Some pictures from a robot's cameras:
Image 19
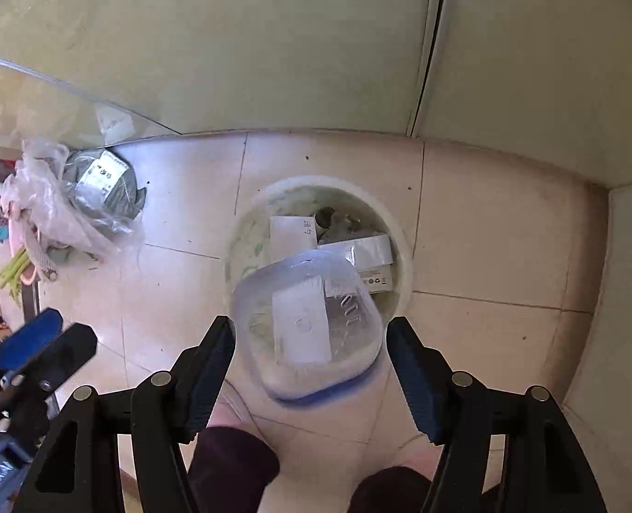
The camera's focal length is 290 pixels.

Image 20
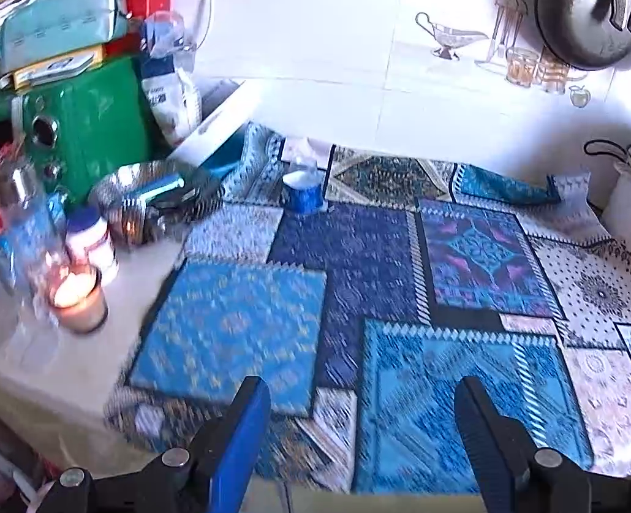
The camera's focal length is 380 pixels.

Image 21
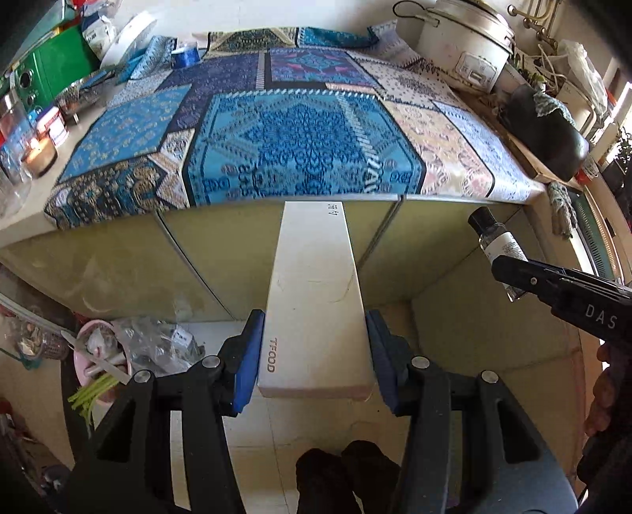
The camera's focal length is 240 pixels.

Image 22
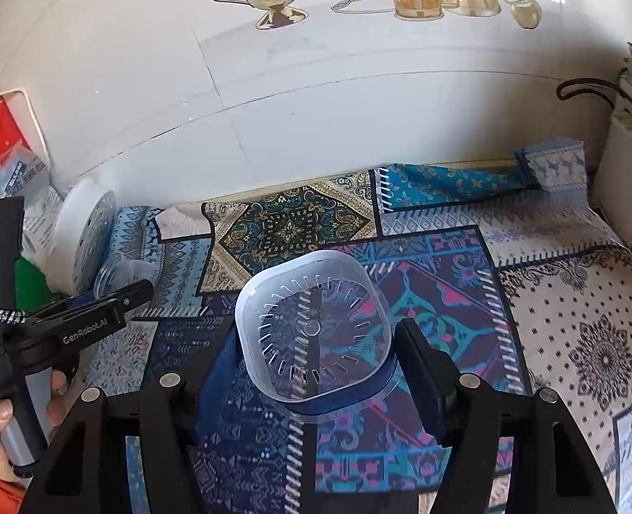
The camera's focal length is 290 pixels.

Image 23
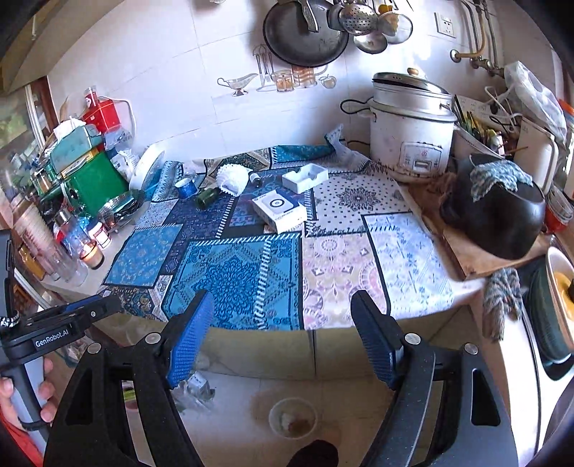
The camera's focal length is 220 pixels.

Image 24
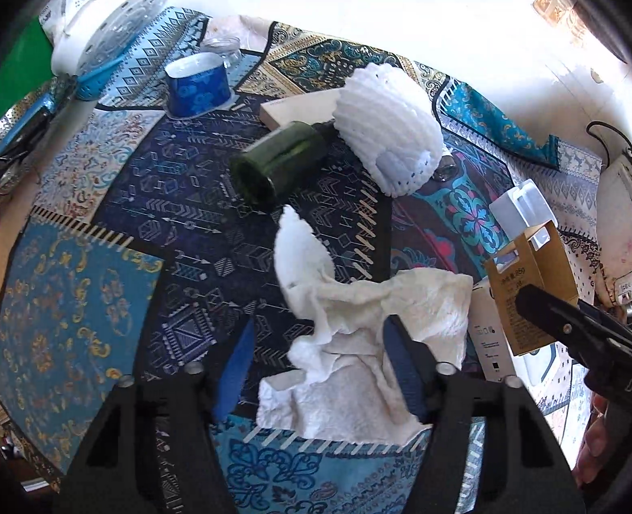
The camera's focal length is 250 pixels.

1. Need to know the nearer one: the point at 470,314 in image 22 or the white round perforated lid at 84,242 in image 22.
I'd say the point at 470,314 in image 22.
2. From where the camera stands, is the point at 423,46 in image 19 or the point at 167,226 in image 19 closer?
It looks like the point at 423,46 in image 19 is nearer.
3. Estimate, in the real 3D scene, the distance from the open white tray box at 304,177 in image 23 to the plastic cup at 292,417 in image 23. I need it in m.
About 0.846 metres apart.
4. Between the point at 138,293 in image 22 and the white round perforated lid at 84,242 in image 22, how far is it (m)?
0.212 metres
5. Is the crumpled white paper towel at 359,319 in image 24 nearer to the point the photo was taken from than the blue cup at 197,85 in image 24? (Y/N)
Y
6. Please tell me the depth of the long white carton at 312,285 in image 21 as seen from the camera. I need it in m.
It's 0.128 metres away.
